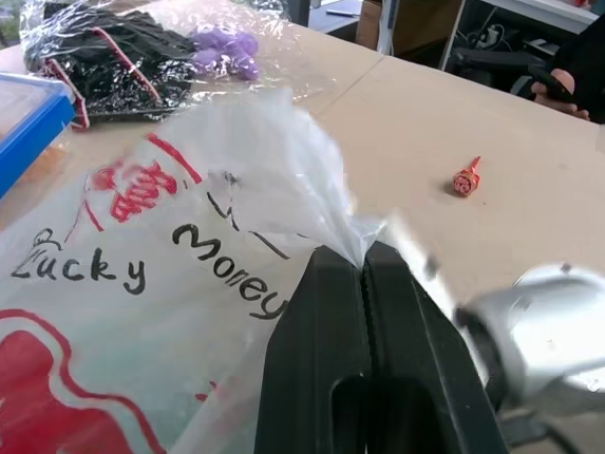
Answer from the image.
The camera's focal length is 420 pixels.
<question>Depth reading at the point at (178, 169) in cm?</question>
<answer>12.8</answer>
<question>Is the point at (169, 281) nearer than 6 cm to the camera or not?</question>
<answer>No</answer>
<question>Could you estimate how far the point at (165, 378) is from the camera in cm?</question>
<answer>10.3</answer>
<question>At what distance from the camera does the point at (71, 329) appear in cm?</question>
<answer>11.4</answer>
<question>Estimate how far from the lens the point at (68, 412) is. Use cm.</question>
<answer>10.7</answer>
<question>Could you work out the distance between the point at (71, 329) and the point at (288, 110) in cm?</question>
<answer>8.5</answer>
